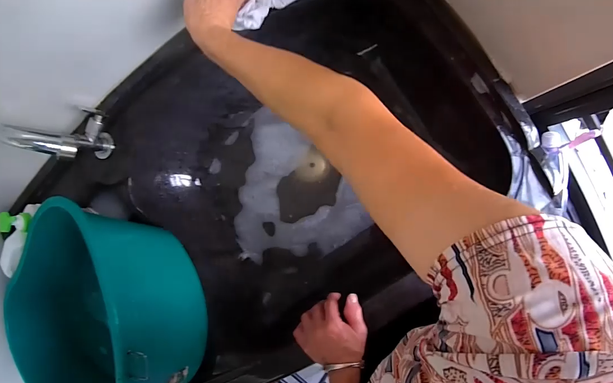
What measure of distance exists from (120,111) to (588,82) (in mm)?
727

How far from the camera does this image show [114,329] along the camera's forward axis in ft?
1.061

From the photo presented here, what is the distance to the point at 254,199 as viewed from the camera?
672 millimetres

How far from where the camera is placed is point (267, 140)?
66.0 centimetres

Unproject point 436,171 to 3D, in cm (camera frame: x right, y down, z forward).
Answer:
(8.3, -1.2, 20.9)

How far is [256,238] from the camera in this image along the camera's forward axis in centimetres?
67.8

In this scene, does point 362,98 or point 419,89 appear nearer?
point 362,98

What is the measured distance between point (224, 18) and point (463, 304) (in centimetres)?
39.3

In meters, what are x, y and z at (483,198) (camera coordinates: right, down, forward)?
(0.100, 0.006, 0.178)

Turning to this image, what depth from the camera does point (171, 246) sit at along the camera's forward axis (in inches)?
21.00

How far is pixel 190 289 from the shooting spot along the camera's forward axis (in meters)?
0.510

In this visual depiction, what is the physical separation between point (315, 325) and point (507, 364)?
15.38 inches

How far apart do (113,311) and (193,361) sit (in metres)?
0.210

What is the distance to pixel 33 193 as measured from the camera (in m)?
0.532

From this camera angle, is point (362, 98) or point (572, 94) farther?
point (572, 94)

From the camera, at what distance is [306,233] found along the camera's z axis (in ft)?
2.184

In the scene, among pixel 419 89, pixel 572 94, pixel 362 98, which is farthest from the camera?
pixel 419 89

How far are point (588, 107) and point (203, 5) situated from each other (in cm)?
55.1

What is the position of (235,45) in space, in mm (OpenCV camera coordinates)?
(-78, -154, 340)

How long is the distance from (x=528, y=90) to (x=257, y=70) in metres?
0.374

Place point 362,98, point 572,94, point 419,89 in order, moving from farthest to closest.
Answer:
point 419,89, point 572,94, point 362,98

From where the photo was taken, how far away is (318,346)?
461 millimetres
